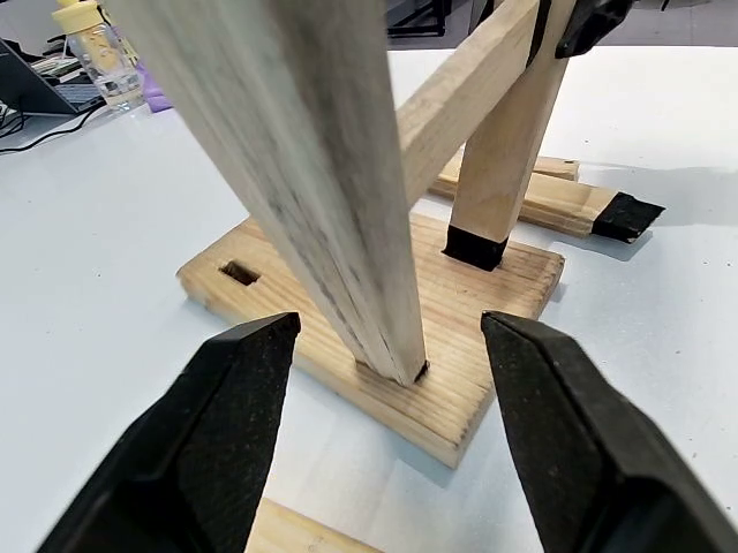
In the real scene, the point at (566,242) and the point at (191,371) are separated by 0.254 m, point to point.
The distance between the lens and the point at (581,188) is 0.250 m.
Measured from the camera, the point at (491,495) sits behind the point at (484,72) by 0.034 m.
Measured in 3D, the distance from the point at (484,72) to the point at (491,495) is 0.163 m.
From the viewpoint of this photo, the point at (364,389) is 0.168 m away.
